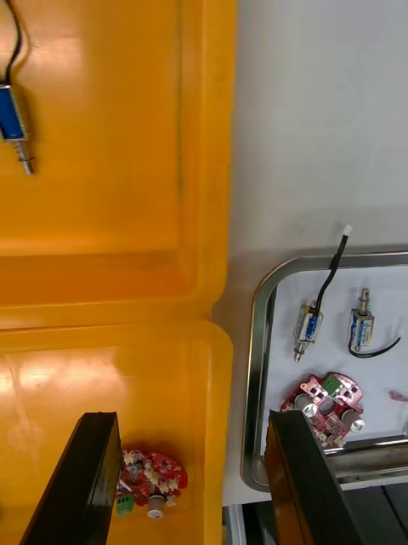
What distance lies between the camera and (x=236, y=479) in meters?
0.357

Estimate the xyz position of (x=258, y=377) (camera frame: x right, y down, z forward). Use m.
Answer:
(0.054, 0.097, 0.284)

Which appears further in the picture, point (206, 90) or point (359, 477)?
point (359, 477)

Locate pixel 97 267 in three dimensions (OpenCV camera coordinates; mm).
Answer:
(-68, 2, 229)

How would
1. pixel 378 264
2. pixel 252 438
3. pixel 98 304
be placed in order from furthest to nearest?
1. pixel 252 438
2. pixel 378 264
3. pixel 98 304

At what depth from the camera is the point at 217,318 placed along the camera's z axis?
28.0 centimetres

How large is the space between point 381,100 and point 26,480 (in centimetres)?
44.6

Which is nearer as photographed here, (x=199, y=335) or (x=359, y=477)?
(x=199, y=335)

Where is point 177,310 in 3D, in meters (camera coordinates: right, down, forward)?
(-0.011, 0.027, 0.197)

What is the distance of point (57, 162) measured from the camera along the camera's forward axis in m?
0.217

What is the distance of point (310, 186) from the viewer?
0.248 metres

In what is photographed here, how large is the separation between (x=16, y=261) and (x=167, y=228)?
0.108 metres

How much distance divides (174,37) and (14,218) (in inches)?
6.12

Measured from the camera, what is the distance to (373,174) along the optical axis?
25.2cm

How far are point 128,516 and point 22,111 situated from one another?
0.394 metres

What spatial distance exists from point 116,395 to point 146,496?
0.431ft

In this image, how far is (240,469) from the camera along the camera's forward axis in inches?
12.82

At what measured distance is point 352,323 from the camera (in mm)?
293

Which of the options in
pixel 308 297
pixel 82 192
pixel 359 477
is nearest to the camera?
pixel 82 192

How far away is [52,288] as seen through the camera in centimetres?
20.3

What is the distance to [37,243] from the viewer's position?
0.236 metres

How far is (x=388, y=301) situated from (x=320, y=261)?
10.4cm

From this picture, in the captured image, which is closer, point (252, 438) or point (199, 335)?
point (199, 335)
